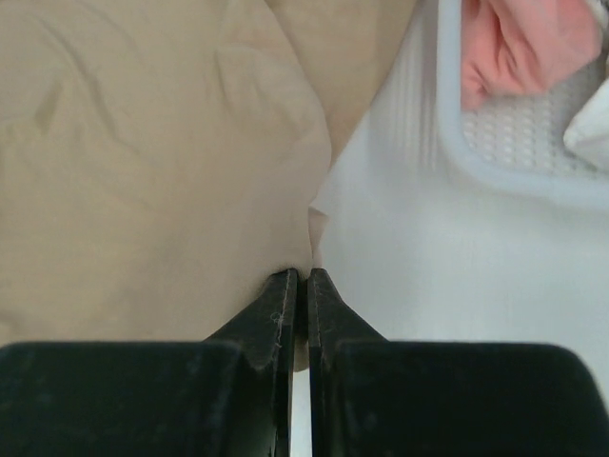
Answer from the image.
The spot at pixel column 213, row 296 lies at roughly 29.2 centimeters from the camera.
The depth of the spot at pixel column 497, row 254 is 30.9 centimeters.
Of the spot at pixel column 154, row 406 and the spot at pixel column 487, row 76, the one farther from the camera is the spot at pixel column 487, row 76.
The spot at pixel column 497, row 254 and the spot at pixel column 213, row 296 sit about 21.3 centimeters from each other.
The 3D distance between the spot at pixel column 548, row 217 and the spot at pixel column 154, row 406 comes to 34.9 centimeters.
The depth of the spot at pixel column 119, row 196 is 32.0 centimeters.
